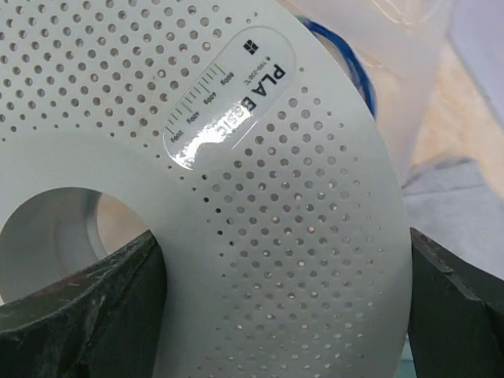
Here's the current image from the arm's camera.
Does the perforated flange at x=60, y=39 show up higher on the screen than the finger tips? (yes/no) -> Yes.
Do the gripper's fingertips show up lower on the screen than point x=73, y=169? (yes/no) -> Yes.
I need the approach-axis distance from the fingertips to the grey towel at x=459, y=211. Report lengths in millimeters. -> Approx. 158 mm.
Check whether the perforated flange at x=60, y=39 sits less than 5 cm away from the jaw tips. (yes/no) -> No
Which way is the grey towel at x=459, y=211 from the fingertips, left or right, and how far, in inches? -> 6.0 in to the right or so.
